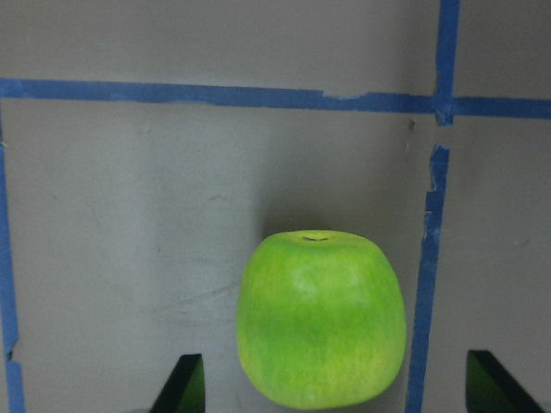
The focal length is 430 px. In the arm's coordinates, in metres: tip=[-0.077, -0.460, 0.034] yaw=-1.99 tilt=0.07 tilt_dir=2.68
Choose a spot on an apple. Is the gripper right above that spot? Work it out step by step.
Apple: pixel (320, 321)
Spot straight below the gripper: (329, 340)
Error right in the picture ≈ -0.003 m
Error up in the picture ≈ 0.007 m
Picture right, in the arm's axes = (cos(yaw), sin(yaw)) = (cos(-1.99), sin(-1.99)) = (-0.407, -0.913)
Picture up, in the arm's axes = (-sin(yaw), cos(yaw)) = (0.913, -0.407)
Move = error right × picture right + error up × picture up = -0.003 × (-0.407, -0.913) + 0.007 × (0.913, -0.407) = (0.008, 0.000) m
New position = tip + move = (-0.077, -0.460) + (0.008, 0.000) = (-0.069, -0.460) m
Length of the move = √(0.008² + 0.000²) = 0.008 m
Lined up (within 0.02 m)? 0.008 < 0.02, so yes
